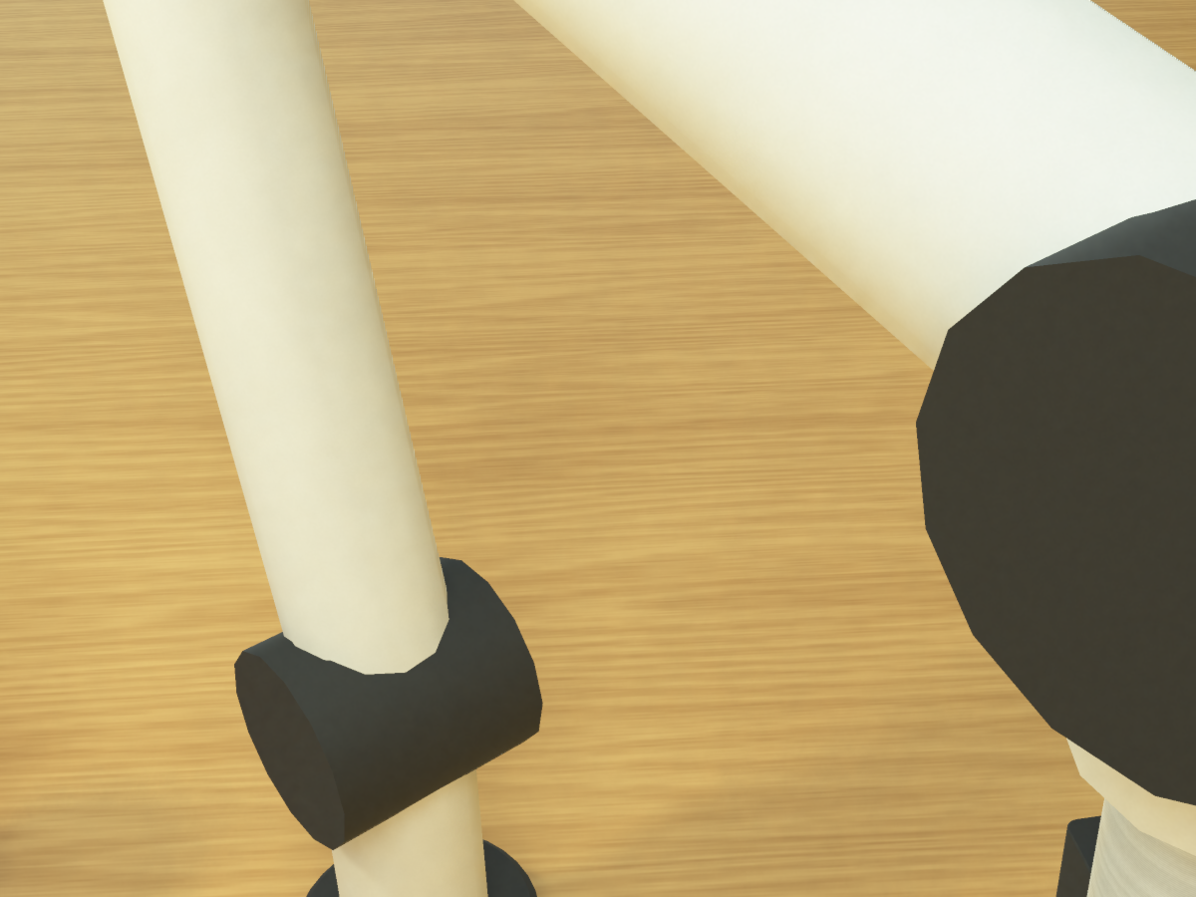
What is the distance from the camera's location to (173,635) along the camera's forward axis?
98.2cm

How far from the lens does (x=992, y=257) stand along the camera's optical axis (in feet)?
0.845

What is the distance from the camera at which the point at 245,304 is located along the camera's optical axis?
1.846 ft

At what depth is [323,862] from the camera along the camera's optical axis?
0.824m

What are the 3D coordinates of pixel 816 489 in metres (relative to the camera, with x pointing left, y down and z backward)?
(-0.157, 0.030, -1.100)

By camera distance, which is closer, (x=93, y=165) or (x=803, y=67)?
(x=803, y=67)

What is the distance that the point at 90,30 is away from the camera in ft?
6.468

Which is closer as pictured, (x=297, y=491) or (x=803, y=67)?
(x=803, y=67)

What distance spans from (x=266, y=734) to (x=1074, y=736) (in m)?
0.464

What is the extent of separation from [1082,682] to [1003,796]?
637mm

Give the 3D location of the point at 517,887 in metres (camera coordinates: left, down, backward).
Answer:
(0.040, 0.218, -0.764)

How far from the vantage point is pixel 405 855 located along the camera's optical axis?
2.213 feet

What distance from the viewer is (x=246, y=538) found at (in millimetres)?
1065

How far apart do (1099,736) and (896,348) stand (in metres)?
1.030

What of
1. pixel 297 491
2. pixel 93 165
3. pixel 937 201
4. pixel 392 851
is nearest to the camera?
pixel 937 201

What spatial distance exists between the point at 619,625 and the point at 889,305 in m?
0.714

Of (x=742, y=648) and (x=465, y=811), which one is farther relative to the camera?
(x=742, y=648)

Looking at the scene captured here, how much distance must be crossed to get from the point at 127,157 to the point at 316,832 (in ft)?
3.748

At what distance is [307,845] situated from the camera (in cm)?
83.4

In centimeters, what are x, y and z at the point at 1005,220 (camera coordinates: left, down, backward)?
(-6.8, -3.8, -25.5)

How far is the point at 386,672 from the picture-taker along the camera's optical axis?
2.053ft

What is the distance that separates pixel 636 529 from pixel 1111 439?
33.02 inches

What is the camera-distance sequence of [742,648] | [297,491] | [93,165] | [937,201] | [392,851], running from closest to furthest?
[937,201], [297,491], [392,851], [742,648], [93,165]
